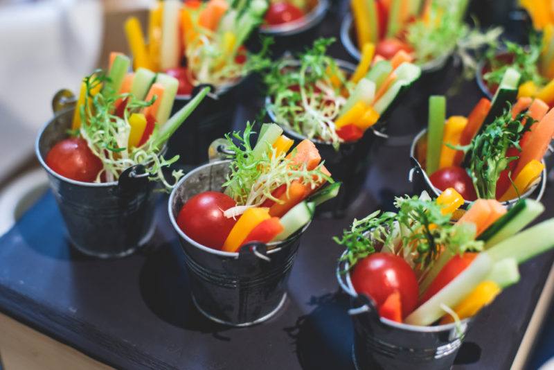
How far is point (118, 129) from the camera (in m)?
0.669
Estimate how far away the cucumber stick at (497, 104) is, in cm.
67.9
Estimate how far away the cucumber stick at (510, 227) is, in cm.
59.5
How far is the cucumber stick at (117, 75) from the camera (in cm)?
69.3
